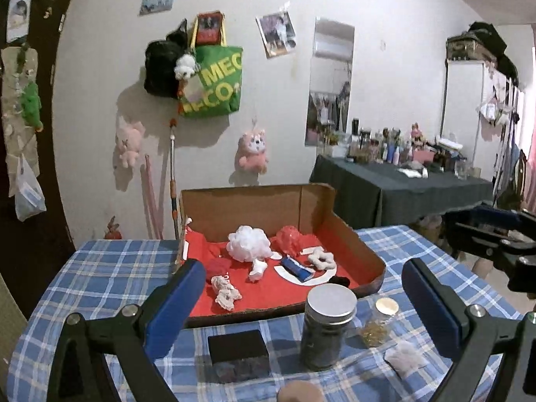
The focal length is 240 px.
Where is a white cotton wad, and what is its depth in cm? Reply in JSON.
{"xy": [249, 244], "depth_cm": 45.5}
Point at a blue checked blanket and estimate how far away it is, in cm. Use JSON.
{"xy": [106, 275], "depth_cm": 35.2}
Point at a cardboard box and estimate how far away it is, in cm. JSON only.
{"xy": [216, 212], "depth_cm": 52.0}
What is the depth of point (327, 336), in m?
0.234
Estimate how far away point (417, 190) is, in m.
1.056
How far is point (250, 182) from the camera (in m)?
1.477
